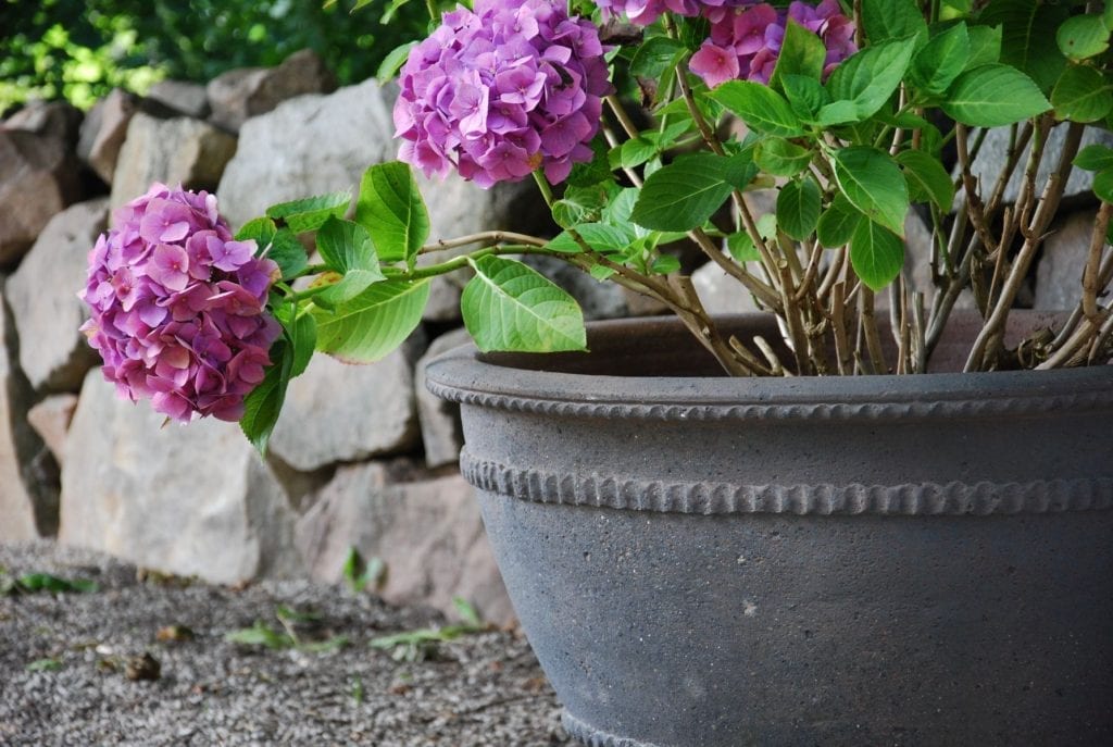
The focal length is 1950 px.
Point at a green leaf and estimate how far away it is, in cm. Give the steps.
Position in the image: (519, 310)
Endpoints: (464, 286), (586, 338)
Apparent span = sqrt((586 - 464)^2 + (338 - 286)^2) = 133 px
True span: about 10.0 cm
Distance = focal length * true span / apparent span = 1950 * 10.0 / 133 = 146.6 cm
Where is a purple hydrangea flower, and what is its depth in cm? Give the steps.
Position in the image: (179, 307)
Endpoints: (150, 188), (211, 413)
Apparent span = sqrt((211 - 150)^2 + (413 - 188)^2) = 233 px
True span: about 17.4 cm
Distance = focal length * true span / apparent span = 1950 * 17.4 / 233 = 145.6 cm
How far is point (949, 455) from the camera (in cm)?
140.9
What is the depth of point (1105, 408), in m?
1.414
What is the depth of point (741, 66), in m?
1.419
